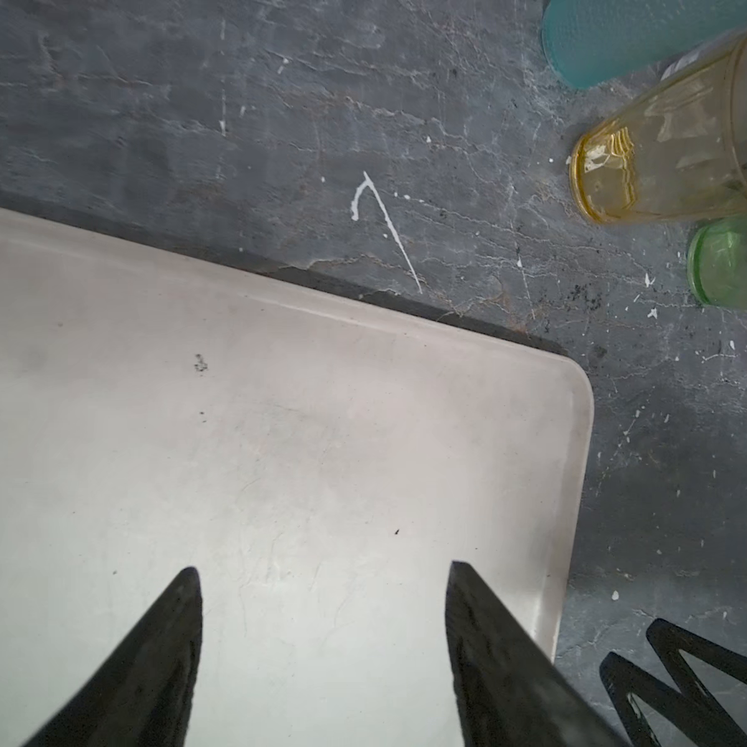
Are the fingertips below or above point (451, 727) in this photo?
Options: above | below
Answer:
above
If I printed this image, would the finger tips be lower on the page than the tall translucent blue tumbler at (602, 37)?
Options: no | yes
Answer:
yes
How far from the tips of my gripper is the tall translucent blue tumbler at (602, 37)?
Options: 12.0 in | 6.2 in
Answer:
12.0 in
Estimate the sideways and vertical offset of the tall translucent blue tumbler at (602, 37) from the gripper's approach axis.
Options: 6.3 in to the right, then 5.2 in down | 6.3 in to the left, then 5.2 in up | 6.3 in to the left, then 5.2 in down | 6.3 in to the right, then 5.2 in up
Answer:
6.3 in to the right, then 5.2 in up
